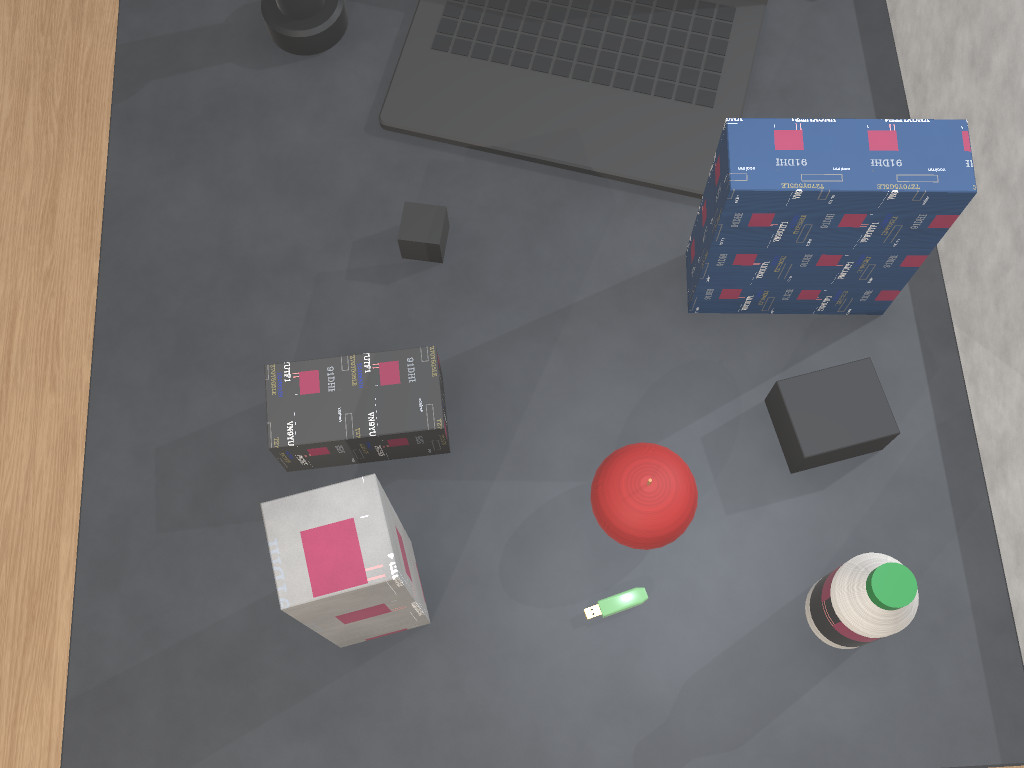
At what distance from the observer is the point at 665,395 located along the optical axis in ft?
2.954

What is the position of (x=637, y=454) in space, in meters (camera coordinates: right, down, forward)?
(0.094, 0.053, 0.813)

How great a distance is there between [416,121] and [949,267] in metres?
1.150

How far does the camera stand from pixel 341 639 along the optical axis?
799mm

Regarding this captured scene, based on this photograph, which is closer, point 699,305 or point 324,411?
point 324,411

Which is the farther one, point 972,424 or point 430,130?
point 430,130

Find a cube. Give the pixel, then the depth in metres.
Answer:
(423, 232), 0.914 metres

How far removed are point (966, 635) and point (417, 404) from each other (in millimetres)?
454

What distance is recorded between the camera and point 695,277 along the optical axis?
882 mm

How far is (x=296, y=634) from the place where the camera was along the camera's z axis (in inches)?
33.11

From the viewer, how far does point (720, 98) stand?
3.217 ft

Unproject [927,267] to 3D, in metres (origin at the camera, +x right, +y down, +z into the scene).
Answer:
(0.356, -0.100, 0.935)

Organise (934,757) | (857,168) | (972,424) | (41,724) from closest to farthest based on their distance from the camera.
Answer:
1. (857,168)
2. (934,757)
3. (972,424)
4. (41,724)

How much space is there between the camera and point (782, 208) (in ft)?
2.461

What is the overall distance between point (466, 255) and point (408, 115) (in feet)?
0.474

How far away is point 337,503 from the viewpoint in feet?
2.152

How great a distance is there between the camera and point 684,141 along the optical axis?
3.171 feet

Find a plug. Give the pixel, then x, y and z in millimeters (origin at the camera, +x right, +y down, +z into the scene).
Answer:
(617, 603), at (81, 168, 834)

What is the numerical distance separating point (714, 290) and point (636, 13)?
30.3 centimetres
